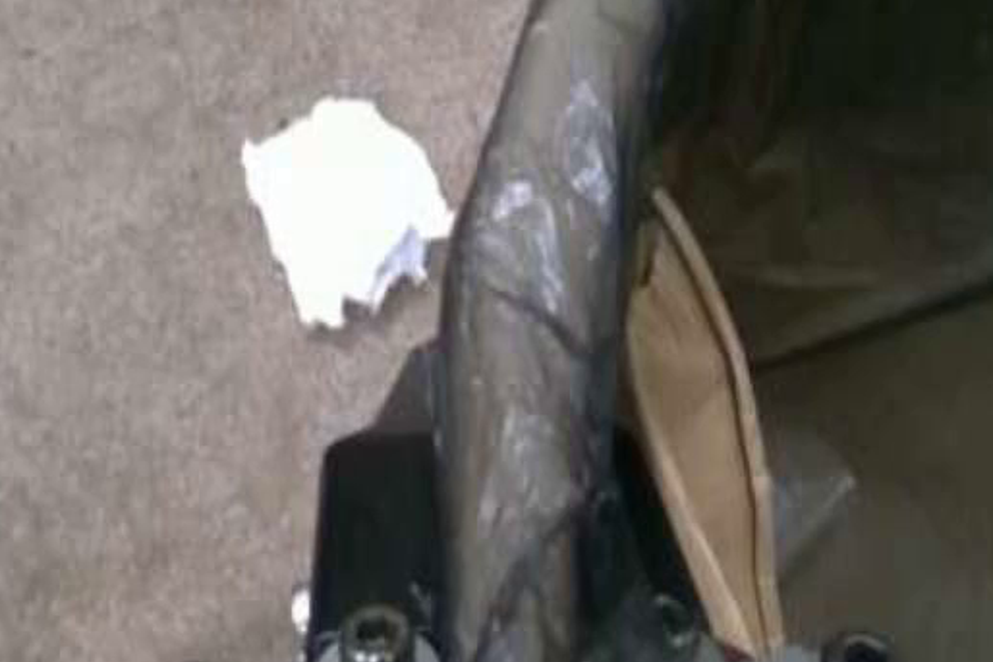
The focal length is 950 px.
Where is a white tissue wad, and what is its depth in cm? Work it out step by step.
Location: (346, 203)
Edges: (308, 113), (388, 295)
Size in the image = √((388 − 308)² + (295 − 113)²) = 199 px
Actual size ≈ 10.6 cm
Distance = focal length × actual size ÷ size in the image = 950 × 10.6 ÷ 199 = 50.6 cm
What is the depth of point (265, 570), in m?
0.442
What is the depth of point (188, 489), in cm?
45.8
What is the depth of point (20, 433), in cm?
46.7
